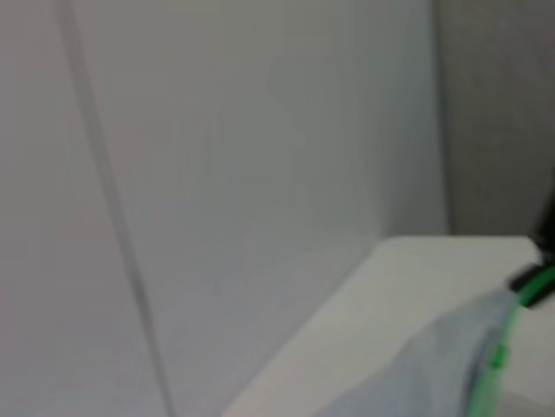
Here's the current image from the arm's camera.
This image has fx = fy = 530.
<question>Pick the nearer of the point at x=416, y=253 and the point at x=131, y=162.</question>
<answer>point at x=131, y=162</answer>
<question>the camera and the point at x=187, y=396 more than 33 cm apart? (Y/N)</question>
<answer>Y</answer>
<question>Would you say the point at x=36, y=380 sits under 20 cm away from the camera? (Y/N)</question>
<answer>N</answer>
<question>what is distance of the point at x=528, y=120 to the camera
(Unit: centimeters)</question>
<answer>90.2</answer>
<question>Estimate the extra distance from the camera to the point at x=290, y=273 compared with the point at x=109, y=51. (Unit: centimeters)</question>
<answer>19.7</answer>
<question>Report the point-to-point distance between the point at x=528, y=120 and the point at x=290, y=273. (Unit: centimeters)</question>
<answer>56.5</answer>
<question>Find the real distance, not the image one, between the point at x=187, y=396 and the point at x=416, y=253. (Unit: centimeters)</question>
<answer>41.3</answer>
